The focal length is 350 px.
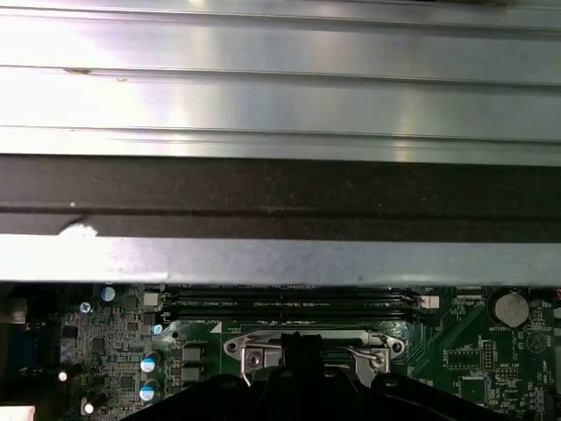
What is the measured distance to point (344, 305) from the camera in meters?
0.198

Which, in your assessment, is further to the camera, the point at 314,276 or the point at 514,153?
the point at 514,153

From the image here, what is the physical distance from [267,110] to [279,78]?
23mm

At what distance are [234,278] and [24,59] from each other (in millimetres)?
263

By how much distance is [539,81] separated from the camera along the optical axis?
23.7cm

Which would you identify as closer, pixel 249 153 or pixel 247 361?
pixel 247 361

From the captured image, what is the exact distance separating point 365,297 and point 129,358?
13.8 centimetres

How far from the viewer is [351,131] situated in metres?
0.236

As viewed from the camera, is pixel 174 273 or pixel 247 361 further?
pixel 247 361

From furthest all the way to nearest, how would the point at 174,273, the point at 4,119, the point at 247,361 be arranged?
the point at 4,119 → the point at 247,361 → the point at 174,273

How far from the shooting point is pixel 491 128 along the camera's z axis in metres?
0.238

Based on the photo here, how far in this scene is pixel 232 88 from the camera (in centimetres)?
23.4

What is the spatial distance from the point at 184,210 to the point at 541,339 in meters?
0.240

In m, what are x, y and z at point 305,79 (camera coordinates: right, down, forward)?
(0.017, -0.092, 0.235)

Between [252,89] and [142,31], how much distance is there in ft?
0.273

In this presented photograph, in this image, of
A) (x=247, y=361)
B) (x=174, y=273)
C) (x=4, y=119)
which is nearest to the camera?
(x=174, y=273)

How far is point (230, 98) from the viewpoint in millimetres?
234

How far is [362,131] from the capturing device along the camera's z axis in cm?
23.6

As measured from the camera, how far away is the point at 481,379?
0.656 feet

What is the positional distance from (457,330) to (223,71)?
219 mm

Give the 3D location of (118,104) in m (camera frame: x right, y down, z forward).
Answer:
(-0.108, -0.074, 0.230)

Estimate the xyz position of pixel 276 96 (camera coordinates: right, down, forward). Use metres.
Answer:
(-0.003, -0.080, 0.235)

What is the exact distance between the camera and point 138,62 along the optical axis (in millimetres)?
230
